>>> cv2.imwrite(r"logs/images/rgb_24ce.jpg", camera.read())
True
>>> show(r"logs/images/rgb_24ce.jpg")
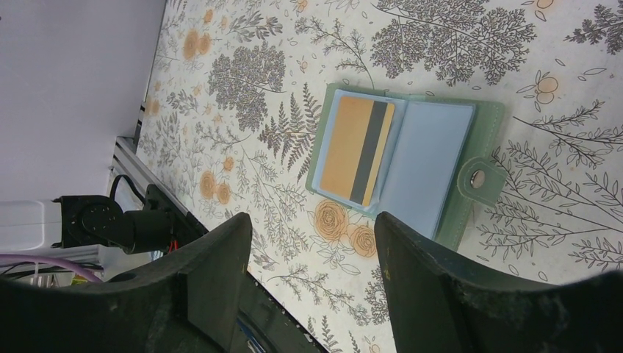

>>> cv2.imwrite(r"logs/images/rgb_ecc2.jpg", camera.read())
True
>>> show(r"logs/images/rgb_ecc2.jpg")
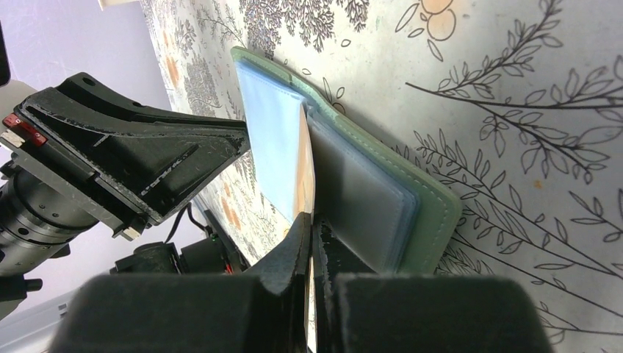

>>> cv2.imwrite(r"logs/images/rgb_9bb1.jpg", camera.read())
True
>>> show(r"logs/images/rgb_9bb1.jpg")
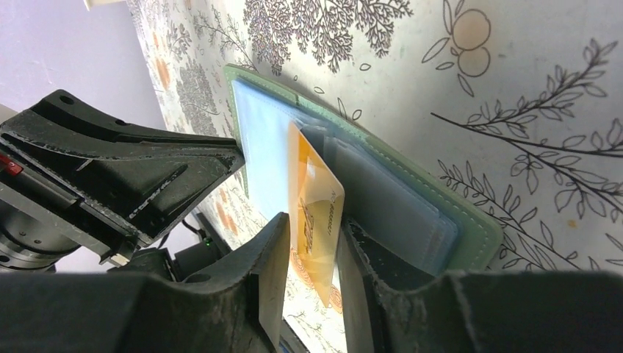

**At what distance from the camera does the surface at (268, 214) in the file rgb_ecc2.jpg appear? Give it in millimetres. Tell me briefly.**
267 millimetres or so.

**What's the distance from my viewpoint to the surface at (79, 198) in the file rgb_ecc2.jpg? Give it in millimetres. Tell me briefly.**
I'd estimate 190 millimetres.

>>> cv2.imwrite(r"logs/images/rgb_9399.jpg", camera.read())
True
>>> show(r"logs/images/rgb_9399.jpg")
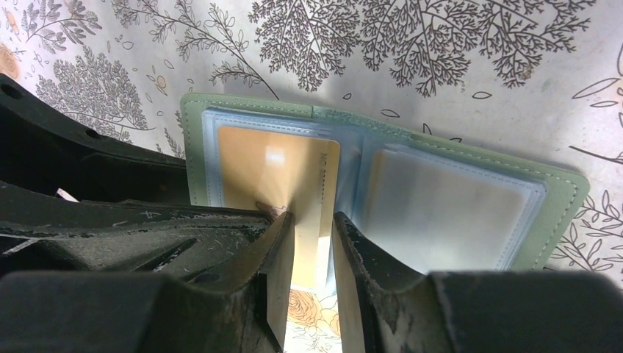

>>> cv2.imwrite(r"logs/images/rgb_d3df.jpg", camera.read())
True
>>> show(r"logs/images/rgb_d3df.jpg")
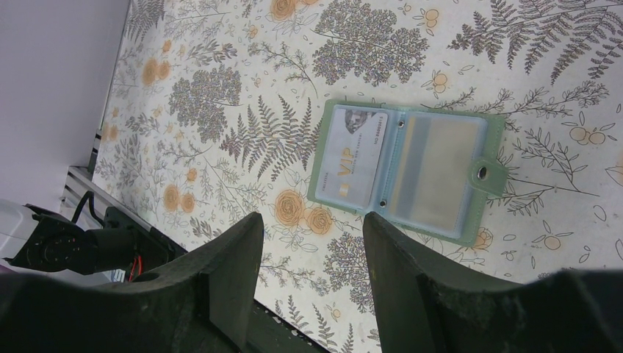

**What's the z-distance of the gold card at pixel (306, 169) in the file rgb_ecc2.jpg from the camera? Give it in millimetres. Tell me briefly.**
147 millimetres, roughly.

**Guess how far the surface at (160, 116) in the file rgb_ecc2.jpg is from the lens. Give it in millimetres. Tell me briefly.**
Its depth is about 213 millimetres.

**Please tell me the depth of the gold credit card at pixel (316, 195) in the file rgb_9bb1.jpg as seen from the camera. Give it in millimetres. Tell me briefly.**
Somewhere near 145 millimetres.

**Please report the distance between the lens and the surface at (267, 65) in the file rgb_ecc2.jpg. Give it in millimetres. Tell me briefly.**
It's about 168 millimetres away.

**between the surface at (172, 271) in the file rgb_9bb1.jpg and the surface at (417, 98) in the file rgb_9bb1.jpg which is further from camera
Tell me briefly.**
Looks like the surface at (172, 271) in the file rgb_9bb1.jpg.

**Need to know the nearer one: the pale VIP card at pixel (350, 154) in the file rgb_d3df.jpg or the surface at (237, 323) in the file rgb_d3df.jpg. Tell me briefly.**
The surface at (237, 323) in the file rgb_d3df.jpg is closer.

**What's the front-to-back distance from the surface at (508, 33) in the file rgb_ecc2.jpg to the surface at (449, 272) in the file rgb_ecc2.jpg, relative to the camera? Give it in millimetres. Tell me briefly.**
Roughly 39 millimetres farther from the camera.

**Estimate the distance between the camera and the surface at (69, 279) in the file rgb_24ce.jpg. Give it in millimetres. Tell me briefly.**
That's 841 millimetres.

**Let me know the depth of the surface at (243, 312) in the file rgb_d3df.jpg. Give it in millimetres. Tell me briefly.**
It's about 110 millimetres away.

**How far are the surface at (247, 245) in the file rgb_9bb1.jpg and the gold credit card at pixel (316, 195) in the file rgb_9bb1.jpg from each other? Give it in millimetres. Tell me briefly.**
About 51 millimetres apart.

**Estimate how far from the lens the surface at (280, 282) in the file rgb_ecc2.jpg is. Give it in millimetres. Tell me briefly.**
Around 72 millimetres.

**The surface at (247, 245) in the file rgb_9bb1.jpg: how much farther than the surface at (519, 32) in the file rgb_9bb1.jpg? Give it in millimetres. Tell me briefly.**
Looks like 29 millimetres.

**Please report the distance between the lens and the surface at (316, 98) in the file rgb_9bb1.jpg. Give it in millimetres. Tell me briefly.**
That's 147 millimetres.

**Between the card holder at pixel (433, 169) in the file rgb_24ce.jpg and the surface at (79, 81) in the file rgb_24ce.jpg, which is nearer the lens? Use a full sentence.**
The card holder at pixel (433, 169) in the file rgb_24ce.jpg is nearer.

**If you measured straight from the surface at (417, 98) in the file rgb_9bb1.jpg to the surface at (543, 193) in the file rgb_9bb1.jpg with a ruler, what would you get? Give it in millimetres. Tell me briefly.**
Straight line: 44 millimetres.

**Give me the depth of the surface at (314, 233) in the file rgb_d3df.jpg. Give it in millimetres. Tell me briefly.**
325 millimetres or so.

